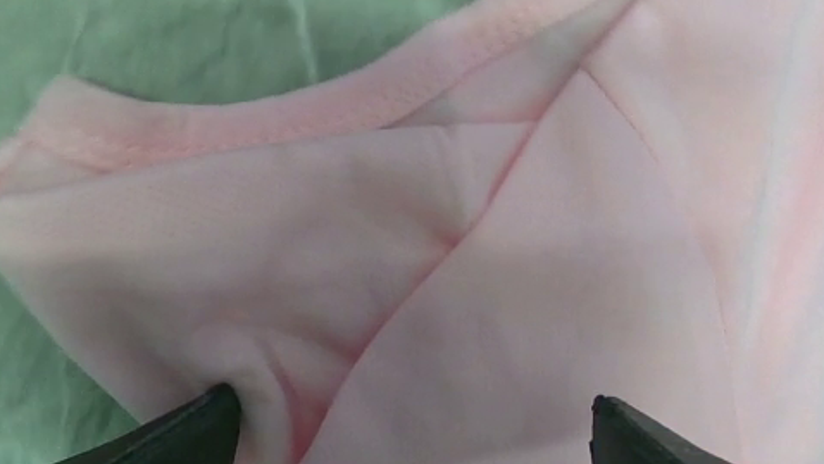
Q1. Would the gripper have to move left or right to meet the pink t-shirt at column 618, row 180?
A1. Right.

